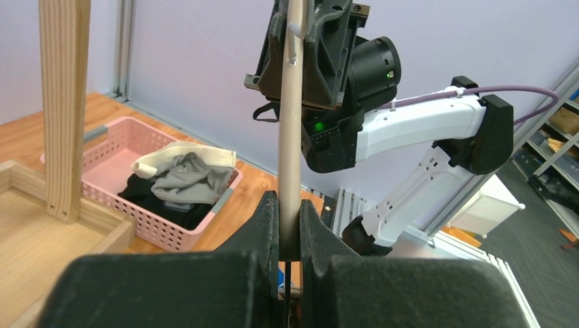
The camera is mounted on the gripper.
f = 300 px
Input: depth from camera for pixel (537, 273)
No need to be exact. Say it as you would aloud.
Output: two hundred forty-seven centimetres
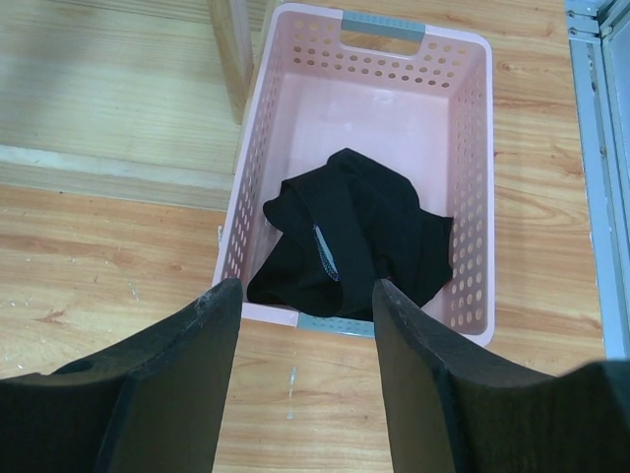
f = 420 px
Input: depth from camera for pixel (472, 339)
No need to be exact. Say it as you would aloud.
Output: thirty-one centimetres
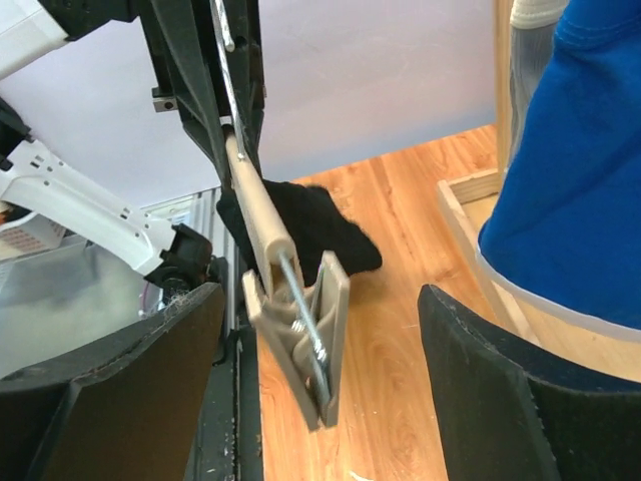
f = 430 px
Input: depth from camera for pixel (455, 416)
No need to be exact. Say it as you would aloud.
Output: ten centimetres
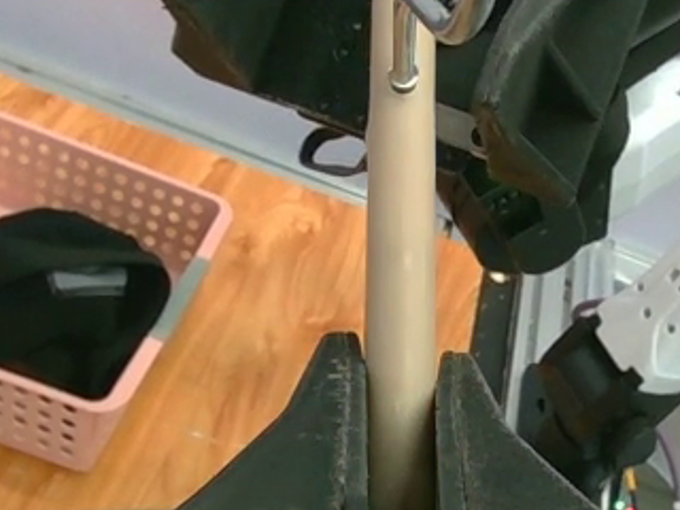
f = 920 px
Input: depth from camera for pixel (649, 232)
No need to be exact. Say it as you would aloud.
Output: ninety centimetres
